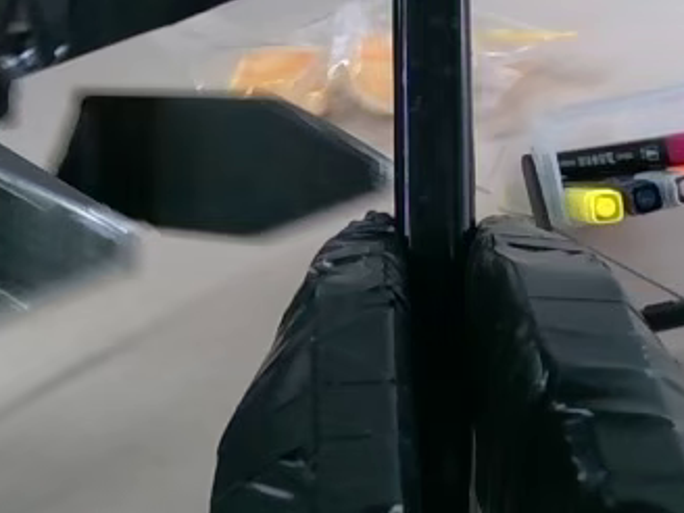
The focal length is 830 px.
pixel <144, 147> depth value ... 152 millimeters
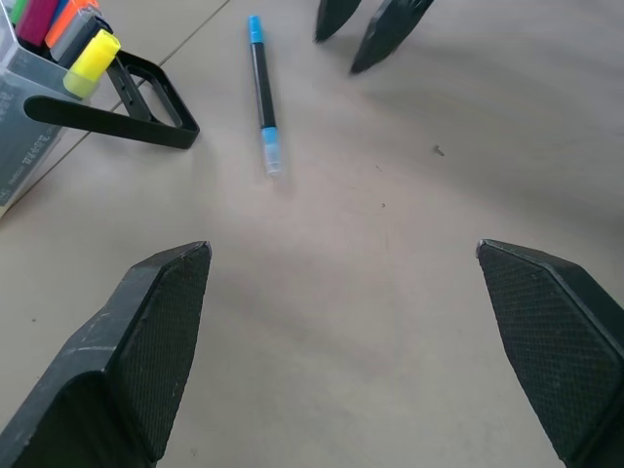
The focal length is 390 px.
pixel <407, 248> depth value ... 195 millimeters
